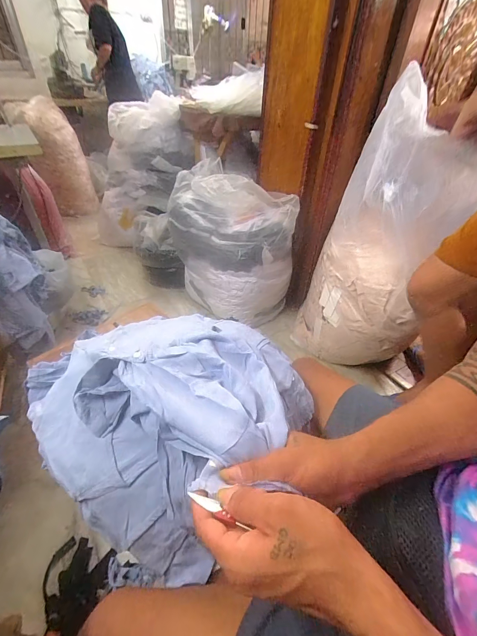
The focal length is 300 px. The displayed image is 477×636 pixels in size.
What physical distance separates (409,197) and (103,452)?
2.864 feet

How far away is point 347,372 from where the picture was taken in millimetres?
1265

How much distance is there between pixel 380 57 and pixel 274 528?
1322 mm

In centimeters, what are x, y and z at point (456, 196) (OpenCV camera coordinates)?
(57.8, -32.1, 78.1)

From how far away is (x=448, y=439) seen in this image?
30.2 centimetres

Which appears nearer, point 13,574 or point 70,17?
point 13,574

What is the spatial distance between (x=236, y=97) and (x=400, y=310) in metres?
1.074

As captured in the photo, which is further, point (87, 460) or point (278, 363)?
point (278, 363)

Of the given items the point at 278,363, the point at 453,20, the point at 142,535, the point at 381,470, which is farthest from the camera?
the point at 453,20

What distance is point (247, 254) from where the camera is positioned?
4.011 feet

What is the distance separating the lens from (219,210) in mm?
1214

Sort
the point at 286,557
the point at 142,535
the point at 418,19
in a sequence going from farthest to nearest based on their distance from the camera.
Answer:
the point at 418,19
the point at 142,535
the point at 286,557

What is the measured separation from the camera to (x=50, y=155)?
6.248ft

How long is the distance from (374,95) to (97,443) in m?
1.341

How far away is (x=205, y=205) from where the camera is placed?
4.051ft

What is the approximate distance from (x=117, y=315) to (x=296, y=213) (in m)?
1.005

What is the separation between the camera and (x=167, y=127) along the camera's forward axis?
1529 mm

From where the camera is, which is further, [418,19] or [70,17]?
[70,17]

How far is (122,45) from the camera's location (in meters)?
1.692

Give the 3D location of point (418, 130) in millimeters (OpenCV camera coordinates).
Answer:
(418, -433, 683)

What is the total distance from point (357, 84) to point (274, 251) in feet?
1.976

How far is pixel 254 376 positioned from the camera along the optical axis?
0.449 metres

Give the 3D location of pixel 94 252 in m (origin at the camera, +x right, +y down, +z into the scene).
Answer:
(-0.924, -0.423, 1.901)
